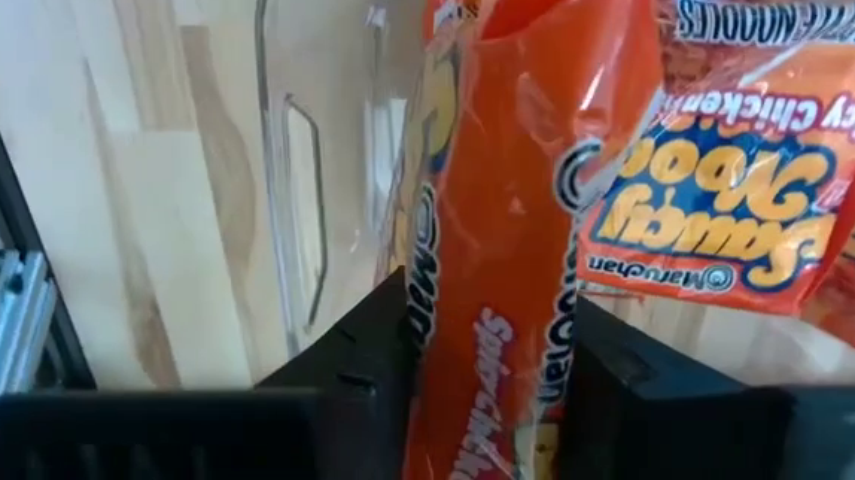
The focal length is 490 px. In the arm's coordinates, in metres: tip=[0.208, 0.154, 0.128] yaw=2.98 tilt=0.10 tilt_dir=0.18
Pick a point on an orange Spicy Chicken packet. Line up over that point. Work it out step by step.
Orange Spicy Chicken packet: pixel (554, 69)
Where the gripper would land: (476, 294)
Gap right in the image: about 0.008 m
Gap up in the image: about 0.052 m
Image right, in the arm's axes = (cos(yaw), sin(yaw)) = (cos(2.98), sin(2.98)) = (-0.987, 0.161)
Image up, in the arm's axes = (-sin(yaw), cos(yaw)) = (-0.161, -0.987)
Move = gap right * image right + gap up * image up = 0.008 * (-0.987, 0.161) + 0.052 * (-0.161, -0.987) = (-0.016, -0.050) m
Goal = tip + move = (0.208, 0.154) + (-0.016, -0.050) = (0.192, 0.104) m
Distance to move = sqrt((-0.016)^2 + (-0.050)^2) = 0.052 m
Lined up before the move (within 0.02 m)? 0.052 >= 0.02, so no
